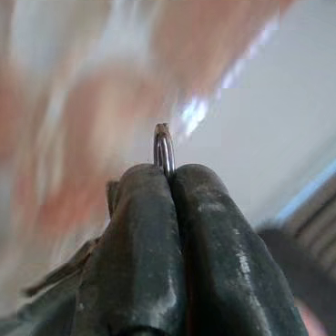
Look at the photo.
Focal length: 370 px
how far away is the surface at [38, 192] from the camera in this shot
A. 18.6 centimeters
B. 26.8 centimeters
A.
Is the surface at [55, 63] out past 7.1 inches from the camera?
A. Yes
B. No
B.
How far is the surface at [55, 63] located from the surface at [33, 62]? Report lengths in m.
0.010 meters
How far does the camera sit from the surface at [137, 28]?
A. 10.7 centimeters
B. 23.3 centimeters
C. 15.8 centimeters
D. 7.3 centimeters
C.
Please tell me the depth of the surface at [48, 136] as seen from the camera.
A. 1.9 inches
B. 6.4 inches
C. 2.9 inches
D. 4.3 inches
B.
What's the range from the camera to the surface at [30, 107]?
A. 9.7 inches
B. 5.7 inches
B.
